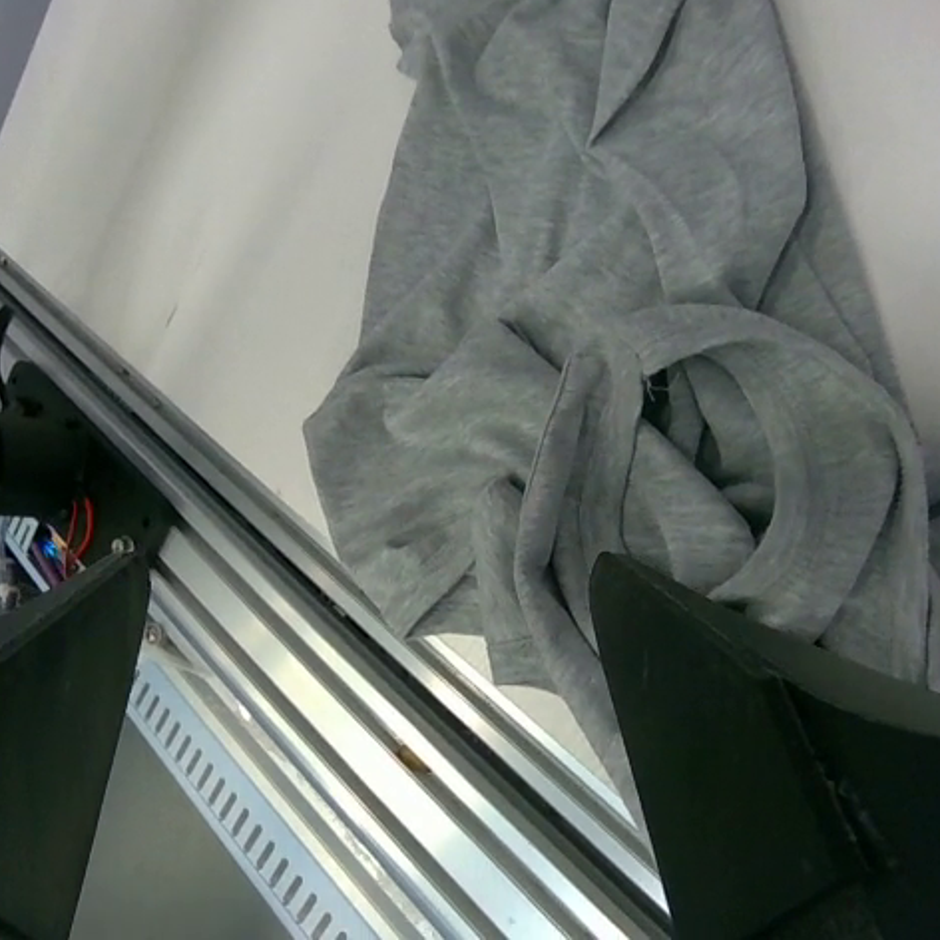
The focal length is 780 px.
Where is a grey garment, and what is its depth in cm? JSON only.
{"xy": [622, 351], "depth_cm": 26.1}
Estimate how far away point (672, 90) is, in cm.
29.8
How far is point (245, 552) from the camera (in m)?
0.43
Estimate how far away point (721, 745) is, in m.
0.10
